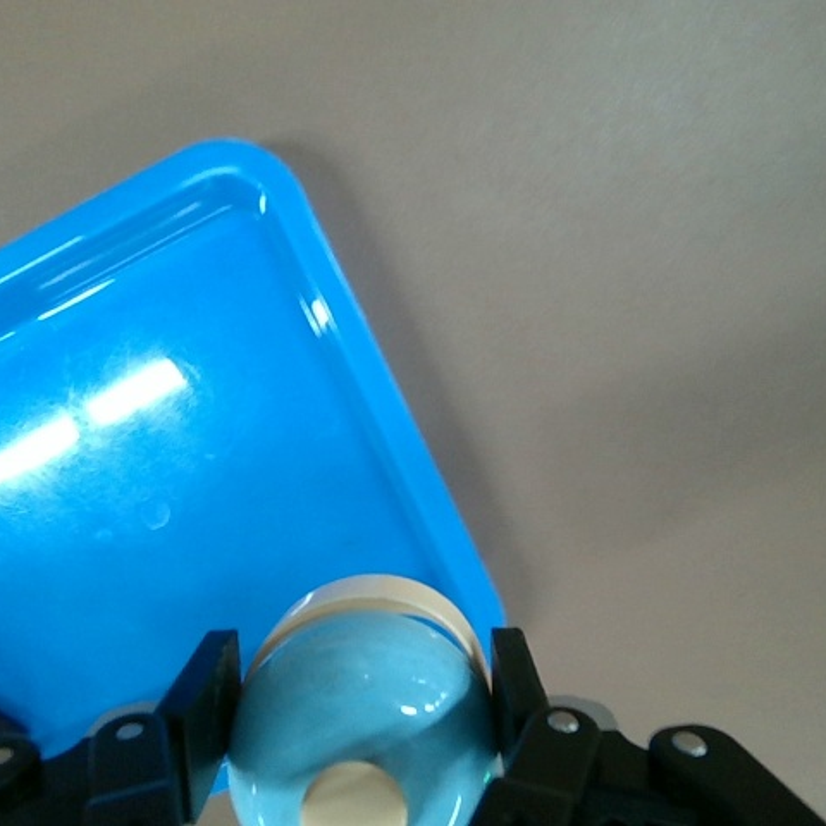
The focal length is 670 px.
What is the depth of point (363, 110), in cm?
29.3
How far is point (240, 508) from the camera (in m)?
0.32
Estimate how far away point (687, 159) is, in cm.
28.8
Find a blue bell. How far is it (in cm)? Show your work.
Position in the image: (360, 696)
Opposite edges: (241, 700), (489, 700)
Size in pixels = 489 - 241 = 248 px
Physical size ~ 5.1 cm
Depth = focal length * physical size / size in pixels = 670 * 5.1 / 248 = 13.8 cm
